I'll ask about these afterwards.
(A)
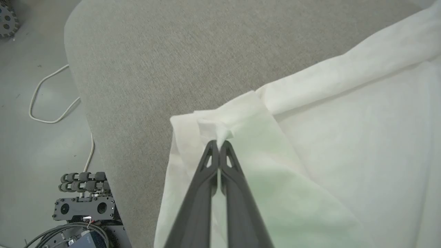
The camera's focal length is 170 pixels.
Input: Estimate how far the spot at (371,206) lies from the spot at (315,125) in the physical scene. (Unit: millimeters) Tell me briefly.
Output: They're about 76 mm apart.
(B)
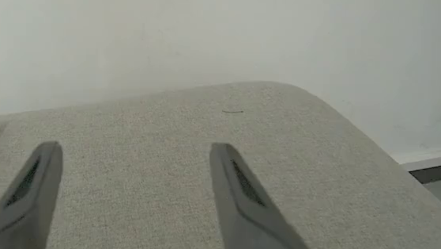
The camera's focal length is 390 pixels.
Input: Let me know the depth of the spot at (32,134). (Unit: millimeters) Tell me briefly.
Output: Looks like 340 mm.
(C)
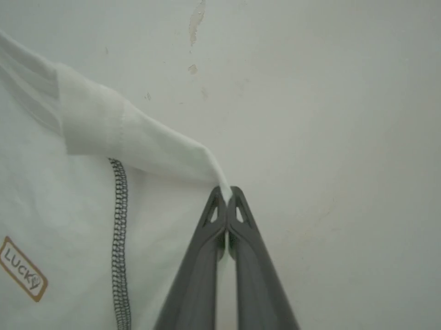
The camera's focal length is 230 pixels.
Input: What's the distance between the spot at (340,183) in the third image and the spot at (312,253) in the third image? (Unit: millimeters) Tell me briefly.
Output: The distance is about 131 mm.
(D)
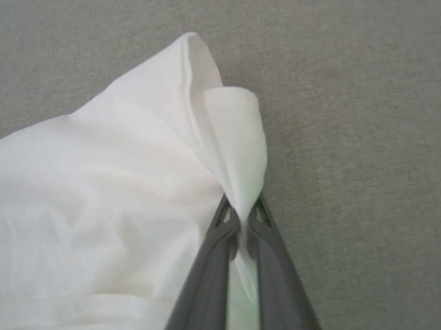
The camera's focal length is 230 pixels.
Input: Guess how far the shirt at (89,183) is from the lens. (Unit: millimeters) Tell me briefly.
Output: 156 mm, roughly.
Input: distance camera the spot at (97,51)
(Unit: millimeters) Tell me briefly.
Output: It's roughly 189 mm from the lens.
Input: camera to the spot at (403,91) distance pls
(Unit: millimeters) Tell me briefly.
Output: 130 mm or so.
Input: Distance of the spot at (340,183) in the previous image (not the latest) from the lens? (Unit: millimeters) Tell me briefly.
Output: The depth is 371 mm.
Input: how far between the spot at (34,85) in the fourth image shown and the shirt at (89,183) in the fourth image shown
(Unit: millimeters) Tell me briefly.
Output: That's roughly 107 mm.
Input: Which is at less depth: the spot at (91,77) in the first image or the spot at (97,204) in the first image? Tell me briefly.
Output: Pretty sure it's the spot at (91,77) in the first image.
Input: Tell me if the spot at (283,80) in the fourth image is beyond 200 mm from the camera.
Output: No.
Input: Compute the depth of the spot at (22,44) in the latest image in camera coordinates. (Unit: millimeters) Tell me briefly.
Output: Looks like 216 mm.
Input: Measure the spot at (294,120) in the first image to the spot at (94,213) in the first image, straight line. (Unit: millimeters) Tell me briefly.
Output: Around 506 mm.
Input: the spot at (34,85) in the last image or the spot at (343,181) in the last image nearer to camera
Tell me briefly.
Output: That would be the spot at (343,181) in the last image.
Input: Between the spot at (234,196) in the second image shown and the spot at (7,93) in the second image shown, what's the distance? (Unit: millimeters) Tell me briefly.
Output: Close to 500 mm.
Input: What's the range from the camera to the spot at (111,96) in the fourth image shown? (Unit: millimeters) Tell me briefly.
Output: About 159 mm.
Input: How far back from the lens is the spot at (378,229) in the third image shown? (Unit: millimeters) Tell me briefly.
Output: The spot at (378,229) in the third image shown sits about 360 mm away.
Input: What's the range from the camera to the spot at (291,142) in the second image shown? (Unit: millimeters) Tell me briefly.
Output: 361 mm or so.
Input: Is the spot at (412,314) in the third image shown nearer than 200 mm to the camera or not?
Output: No.
